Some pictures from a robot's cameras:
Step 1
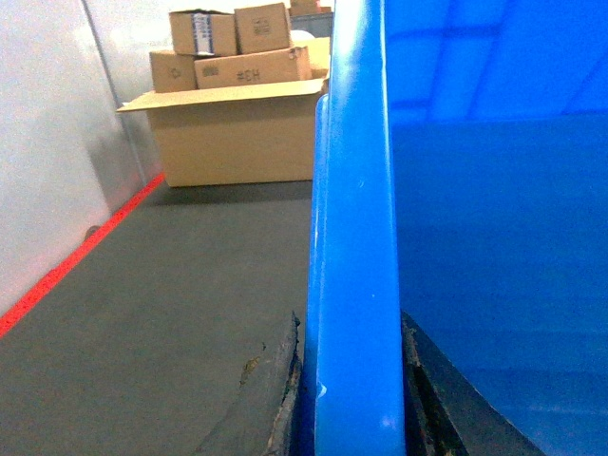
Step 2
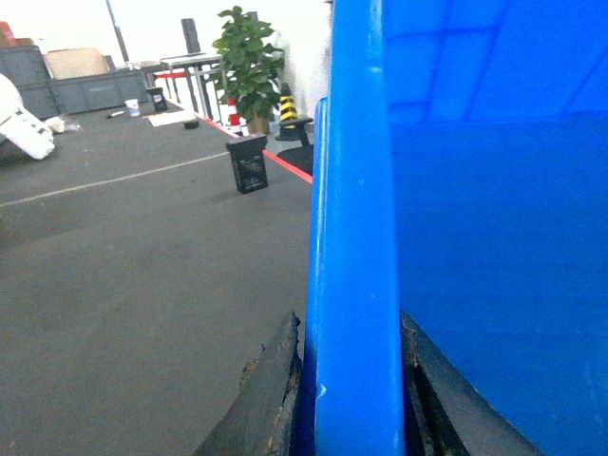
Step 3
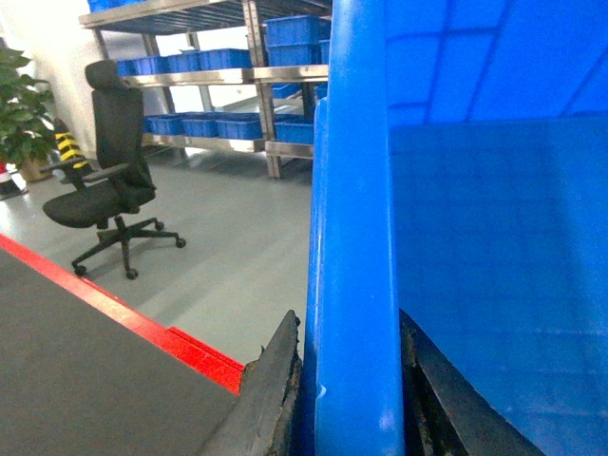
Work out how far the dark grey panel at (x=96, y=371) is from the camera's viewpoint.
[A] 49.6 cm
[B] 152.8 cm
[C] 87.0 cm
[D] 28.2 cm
A
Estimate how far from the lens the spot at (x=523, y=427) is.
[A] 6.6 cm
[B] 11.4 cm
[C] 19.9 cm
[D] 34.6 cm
C
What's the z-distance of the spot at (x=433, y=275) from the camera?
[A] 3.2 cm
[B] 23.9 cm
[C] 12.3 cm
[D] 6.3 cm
B
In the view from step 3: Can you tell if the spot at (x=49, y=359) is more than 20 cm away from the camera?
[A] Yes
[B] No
A
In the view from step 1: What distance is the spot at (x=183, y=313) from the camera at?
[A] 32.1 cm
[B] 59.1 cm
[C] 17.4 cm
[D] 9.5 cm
B
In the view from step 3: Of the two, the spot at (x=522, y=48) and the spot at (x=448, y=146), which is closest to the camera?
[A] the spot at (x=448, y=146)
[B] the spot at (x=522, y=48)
B
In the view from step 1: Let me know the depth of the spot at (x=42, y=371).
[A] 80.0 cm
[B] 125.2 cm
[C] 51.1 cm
C
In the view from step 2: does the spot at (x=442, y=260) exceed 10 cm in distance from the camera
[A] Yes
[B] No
A
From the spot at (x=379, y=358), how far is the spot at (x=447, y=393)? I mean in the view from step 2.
1.3 cm
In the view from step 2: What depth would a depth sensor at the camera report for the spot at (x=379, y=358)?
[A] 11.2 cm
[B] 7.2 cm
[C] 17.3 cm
B
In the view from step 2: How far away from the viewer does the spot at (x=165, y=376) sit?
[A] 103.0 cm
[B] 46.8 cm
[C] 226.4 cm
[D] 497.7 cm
B
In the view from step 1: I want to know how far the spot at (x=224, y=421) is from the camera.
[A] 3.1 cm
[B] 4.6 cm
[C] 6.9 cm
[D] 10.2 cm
C
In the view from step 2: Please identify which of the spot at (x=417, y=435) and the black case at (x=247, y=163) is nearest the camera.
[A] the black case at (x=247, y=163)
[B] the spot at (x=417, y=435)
B
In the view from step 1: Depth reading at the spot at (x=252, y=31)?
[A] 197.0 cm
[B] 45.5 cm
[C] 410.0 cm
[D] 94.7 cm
D
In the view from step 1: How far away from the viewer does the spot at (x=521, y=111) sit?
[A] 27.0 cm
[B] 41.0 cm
A
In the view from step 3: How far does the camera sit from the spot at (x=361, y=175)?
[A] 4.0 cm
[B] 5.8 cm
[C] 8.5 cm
C
